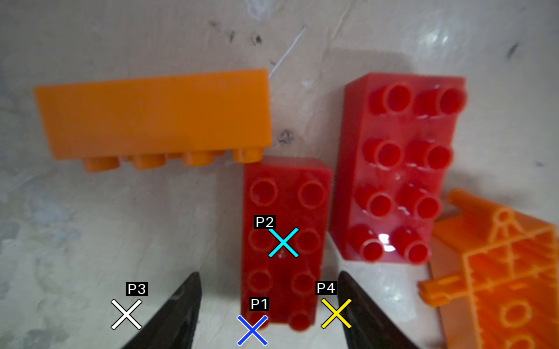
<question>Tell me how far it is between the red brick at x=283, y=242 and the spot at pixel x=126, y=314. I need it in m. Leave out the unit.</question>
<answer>0.10</answer>
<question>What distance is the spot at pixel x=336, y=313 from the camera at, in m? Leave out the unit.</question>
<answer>0.10</answer>
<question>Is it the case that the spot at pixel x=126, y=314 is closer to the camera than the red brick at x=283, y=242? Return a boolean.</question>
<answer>false</answer>
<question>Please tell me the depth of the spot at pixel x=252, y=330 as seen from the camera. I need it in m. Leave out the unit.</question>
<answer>0.10</answer>
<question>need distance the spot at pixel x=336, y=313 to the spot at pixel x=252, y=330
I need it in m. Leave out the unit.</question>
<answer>0.05</answer>
